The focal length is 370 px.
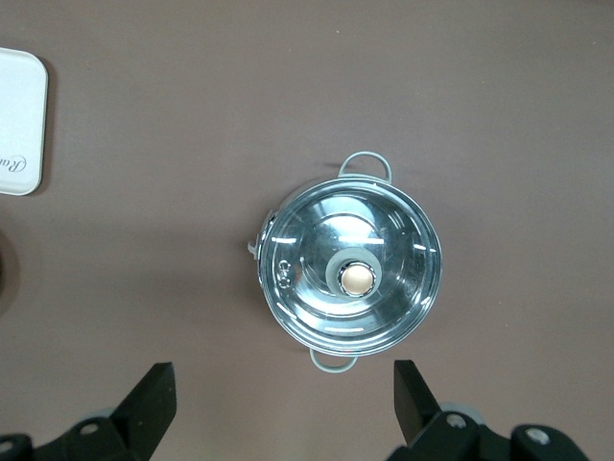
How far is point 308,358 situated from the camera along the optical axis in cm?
64.0

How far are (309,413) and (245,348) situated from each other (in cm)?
16.4

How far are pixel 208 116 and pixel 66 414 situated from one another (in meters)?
0.57

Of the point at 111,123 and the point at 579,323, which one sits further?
the point at 579,323

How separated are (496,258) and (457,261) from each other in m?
0.07

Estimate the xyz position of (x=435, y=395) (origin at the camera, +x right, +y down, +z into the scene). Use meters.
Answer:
(0.223, 0.289, 0.653)

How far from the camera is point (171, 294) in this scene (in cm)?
62.3

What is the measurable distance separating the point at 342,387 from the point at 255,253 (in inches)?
11.56

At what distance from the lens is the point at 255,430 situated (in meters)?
0.65

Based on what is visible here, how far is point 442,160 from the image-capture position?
60.8cm

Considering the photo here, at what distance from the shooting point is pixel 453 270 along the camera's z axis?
629mm

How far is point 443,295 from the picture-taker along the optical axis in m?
0.63

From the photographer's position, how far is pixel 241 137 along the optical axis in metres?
0.60

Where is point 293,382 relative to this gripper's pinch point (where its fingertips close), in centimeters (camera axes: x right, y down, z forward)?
(-1.8, 20.2, 48.1)

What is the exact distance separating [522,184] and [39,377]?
0.88 meters

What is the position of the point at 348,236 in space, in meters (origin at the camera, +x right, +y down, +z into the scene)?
(0.061, 0.007, 0.582)

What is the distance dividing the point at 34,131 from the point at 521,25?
0.79 m

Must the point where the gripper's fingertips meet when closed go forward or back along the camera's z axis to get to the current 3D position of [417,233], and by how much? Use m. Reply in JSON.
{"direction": "forward", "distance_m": 0.354}

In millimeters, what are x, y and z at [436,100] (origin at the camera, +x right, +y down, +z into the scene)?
(206, -213, 597)

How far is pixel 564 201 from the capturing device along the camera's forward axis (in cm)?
62.0

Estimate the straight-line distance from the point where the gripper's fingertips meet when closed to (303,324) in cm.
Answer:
37.1

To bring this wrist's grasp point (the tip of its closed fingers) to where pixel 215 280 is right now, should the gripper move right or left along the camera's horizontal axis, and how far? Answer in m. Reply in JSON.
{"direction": "left", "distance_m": 0.147}

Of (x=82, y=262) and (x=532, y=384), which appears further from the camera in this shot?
(x=532, y=384)

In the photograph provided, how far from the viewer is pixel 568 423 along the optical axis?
26.16 inches

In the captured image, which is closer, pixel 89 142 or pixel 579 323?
pixel 89 142
